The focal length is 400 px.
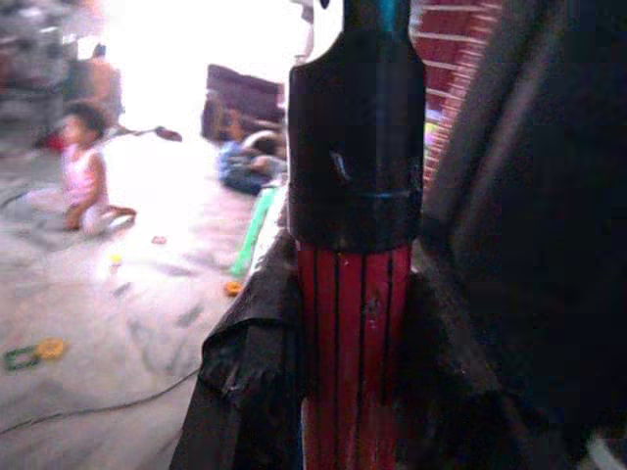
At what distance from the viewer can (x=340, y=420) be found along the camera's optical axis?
0.077 meters

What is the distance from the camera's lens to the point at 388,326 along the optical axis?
6.9cm

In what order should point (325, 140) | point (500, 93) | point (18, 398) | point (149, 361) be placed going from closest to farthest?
point (325, 140), point (500, 93), point (18, 398), point (149, 361)

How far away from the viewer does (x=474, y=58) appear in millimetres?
775

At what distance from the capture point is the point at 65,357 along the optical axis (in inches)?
43.43

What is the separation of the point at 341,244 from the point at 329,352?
0.070 feet

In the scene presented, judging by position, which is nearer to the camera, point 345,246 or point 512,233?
point 345,246

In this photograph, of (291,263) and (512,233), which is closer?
(291,263)

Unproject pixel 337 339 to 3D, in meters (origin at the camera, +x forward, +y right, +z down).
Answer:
(0.069, 0.003, 0.018)

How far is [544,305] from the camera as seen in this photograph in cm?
90.7

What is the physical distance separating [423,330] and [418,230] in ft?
0.055

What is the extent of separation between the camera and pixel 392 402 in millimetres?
76

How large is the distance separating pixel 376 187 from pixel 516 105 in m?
0.883

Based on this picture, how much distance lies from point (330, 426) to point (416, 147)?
0.056 metres

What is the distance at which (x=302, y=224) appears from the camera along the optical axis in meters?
0.066

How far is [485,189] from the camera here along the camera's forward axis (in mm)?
833

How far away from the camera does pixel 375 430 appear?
0.255ft

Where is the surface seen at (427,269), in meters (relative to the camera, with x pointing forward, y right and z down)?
(0.072, 0.020, 0.006)

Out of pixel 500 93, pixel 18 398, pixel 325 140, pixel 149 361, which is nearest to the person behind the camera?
pixel 325 140

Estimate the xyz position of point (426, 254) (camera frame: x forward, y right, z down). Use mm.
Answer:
(75, 20, 4)

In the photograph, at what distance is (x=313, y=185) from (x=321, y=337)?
0.027 metres

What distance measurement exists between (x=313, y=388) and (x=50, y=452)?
1069mm

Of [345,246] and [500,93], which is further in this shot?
[500,93]
